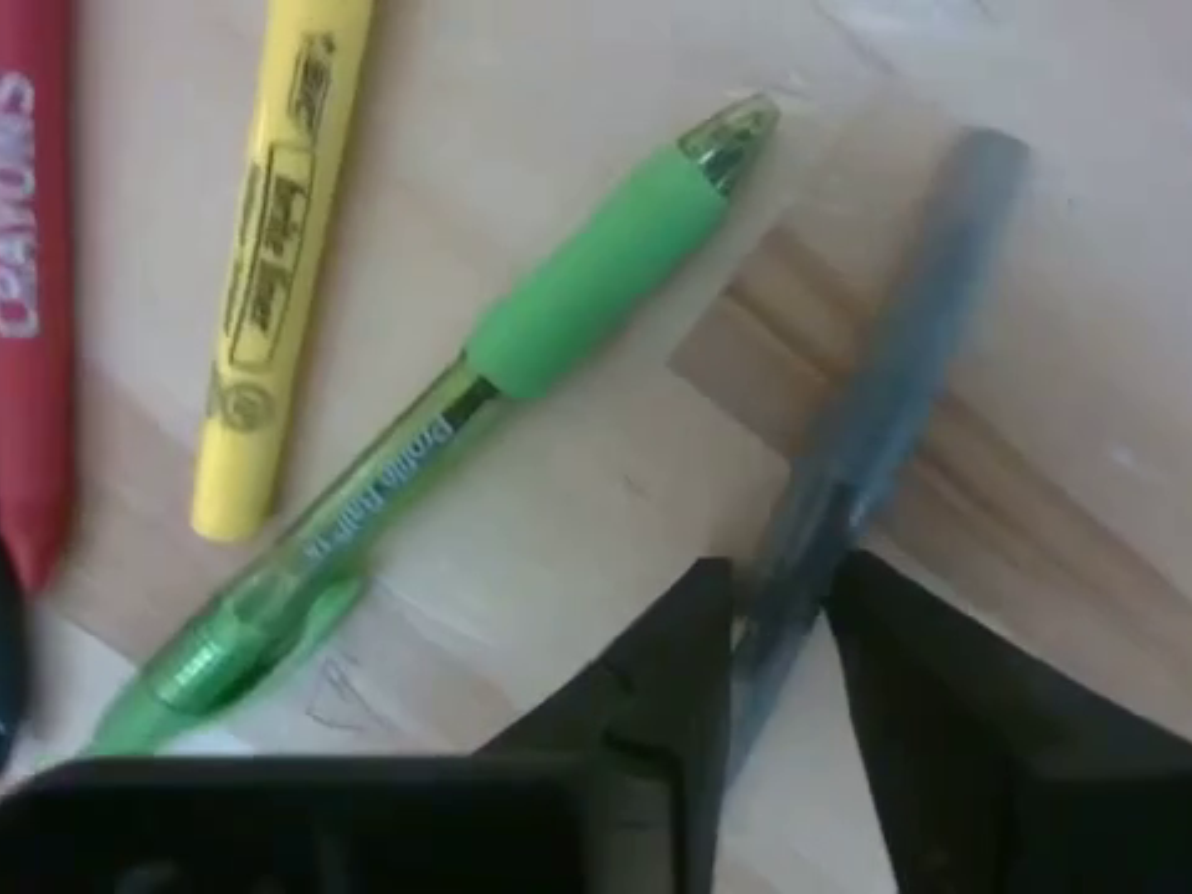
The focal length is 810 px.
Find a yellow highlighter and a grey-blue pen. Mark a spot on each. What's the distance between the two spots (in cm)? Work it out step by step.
Yellow highlighter: pixel (316, 38), depth ≈ 8.9 cm
Grey-blue pen: pixel (867, 430), depth ≈ 10.1 cm
Offset across the image ≈ 7.7 cm
Depth offset = 10.1 - 8.9 = 1.2 cm
Distance = √(offset across the image² + depth offset²) = √(7.7² + 1.2²) = 7.8 cm
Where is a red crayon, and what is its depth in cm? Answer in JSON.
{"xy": [33, 152], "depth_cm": 9.7}
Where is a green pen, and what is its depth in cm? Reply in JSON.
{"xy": [281, 604], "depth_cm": 11.2}
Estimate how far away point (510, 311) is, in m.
0.096
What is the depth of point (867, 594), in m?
0.095
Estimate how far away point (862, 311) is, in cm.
9.8
